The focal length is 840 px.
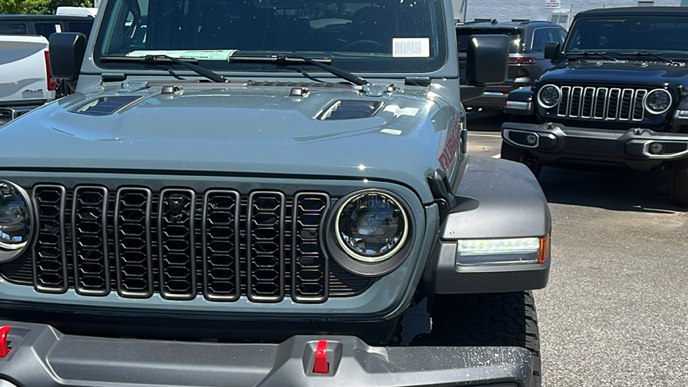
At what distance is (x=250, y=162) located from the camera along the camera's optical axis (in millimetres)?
2201

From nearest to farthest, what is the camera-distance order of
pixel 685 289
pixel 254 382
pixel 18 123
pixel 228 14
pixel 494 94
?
pixel 254 382, pixel 18 123, pixel 228 14, pixel 685 289, pixel 494 94

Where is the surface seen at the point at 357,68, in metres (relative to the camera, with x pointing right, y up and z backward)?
(0.05, 0.52, -3.55)

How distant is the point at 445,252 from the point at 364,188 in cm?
34

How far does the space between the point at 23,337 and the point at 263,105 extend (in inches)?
44.3

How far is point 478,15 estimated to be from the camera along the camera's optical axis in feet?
154

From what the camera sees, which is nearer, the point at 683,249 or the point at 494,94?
the point at 683,249

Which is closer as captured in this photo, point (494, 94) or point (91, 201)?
point (91, 201)

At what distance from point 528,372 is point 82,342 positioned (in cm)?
115

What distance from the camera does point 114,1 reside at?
3792mm

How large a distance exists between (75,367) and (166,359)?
226 millimetres

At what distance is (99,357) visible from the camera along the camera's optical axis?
6.68 feet

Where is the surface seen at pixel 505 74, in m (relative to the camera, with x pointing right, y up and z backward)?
(0.76, 0.56, -4.06)

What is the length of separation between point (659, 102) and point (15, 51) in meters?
5.89

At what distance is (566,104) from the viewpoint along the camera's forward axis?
8.17m

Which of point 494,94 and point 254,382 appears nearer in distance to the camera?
point 254,382

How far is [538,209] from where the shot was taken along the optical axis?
251cm

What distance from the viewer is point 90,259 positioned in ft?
7.39

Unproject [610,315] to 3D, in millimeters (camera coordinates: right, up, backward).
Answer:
(1550, -713, -4961)

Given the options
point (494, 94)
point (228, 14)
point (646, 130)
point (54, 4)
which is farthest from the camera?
point (54, 4)

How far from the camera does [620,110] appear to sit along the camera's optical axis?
313 inches

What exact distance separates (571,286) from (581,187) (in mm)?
3851

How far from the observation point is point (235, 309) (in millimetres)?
2231
